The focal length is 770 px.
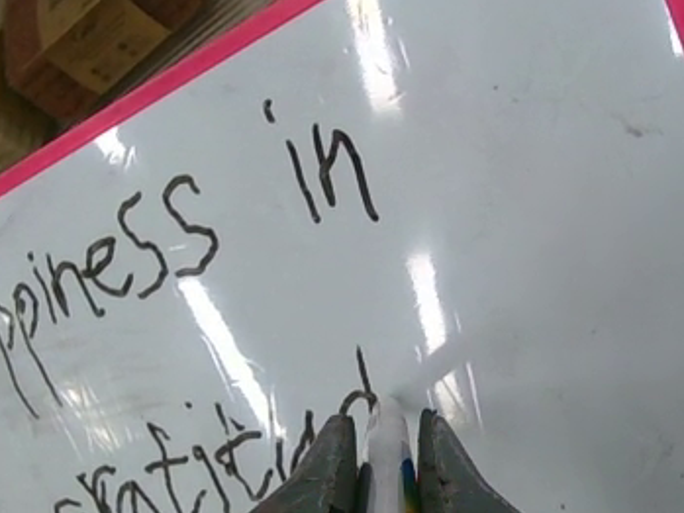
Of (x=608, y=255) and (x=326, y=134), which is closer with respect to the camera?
(x=608, y=255)

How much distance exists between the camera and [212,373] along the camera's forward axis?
24.7cm

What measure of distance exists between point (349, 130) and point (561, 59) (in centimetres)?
5.9

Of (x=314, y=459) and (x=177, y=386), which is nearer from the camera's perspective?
(x=314, y=459)

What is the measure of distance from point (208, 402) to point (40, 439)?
0.257 feet

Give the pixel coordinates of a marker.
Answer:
(385, 508)

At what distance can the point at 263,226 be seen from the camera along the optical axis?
9.06 inches

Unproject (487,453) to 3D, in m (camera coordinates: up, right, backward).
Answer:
(-0.056, 0.041, -0.211)

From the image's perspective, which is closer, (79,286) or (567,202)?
(567,202)

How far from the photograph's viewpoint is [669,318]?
0.185m

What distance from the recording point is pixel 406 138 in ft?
0.679

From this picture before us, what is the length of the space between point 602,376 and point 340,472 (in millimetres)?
103

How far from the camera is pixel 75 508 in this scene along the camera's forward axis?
0.284 meters

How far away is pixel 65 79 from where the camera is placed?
0.584 m

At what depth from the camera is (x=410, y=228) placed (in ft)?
0.692

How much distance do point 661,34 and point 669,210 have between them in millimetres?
41

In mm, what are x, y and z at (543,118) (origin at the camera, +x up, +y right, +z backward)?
(34, 50, -191)

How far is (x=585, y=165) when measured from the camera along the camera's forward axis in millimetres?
188
